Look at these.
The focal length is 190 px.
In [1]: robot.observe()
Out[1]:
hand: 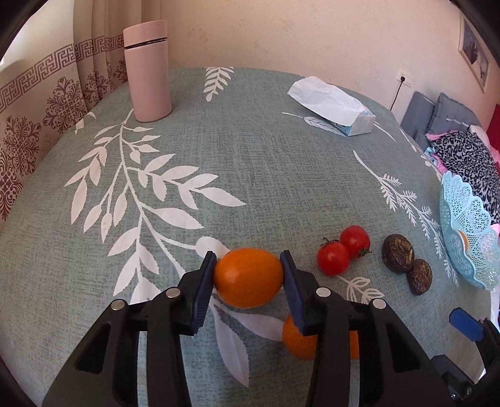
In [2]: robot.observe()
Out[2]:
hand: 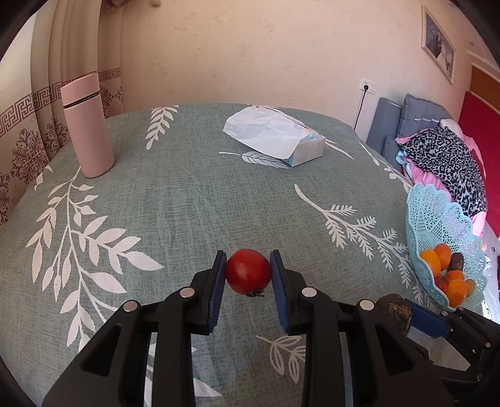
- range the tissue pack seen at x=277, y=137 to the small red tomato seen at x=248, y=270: 22 cm
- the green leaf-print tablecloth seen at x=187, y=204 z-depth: 21 cm
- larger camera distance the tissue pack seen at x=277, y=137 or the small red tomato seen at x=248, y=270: the tissue pack
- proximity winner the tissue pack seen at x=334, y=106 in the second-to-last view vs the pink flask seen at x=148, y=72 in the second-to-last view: the pink flask
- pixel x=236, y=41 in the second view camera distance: 69 cm
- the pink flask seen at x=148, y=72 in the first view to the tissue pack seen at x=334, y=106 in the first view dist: 28 cm
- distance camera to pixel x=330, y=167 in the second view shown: 31 cm
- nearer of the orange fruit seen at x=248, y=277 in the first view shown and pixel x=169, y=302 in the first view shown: pixel x=169, y=302 in the first view shown
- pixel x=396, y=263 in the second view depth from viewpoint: 18 cm
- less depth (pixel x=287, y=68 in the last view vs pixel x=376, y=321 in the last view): pixel x=376, y=321 in the last view
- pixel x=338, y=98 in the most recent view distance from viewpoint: 101 cm
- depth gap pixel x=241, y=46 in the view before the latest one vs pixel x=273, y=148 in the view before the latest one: 48 cm
